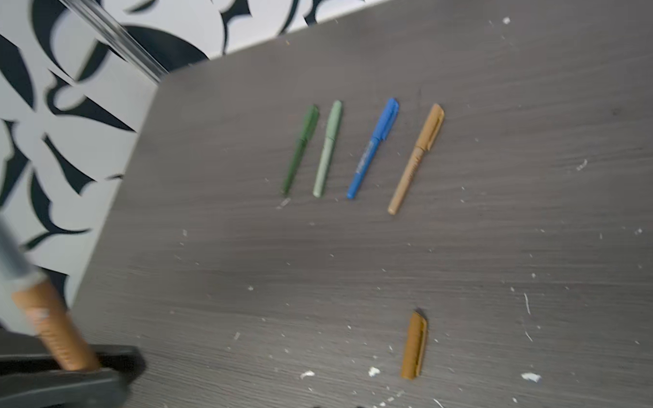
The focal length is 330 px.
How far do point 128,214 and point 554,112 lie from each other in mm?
687

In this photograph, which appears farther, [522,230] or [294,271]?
[294,271]

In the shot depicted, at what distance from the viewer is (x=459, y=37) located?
0.444m

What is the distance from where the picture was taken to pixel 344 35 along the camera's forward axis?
0.560 meters

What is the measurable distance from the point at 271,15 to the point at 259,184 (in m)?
0.344

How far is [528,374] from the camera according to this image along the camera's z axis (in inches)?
9.94

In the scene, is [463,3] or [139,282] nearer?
[463,3]

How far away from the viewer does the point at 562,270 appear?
275 millimetres

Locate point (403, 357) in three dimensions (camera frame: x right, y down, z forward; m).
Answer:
(0.073, 0.138, 0.295)

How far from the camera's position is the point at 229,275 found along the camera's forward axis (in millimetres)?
452

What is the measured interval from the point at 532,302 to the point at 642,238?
0.322ft

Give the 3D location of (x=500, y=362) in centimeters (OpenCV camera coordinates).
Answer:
(15.1, 12.9, 26.5)

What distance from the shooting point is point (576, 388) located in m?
0.235

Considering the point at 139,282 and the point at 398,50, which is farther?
the point at 139,282

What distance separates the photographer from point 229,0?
0.655 meters

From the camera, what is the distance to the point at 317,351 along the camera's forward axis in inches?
13.60

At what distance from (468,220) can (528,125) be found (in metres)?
0.116
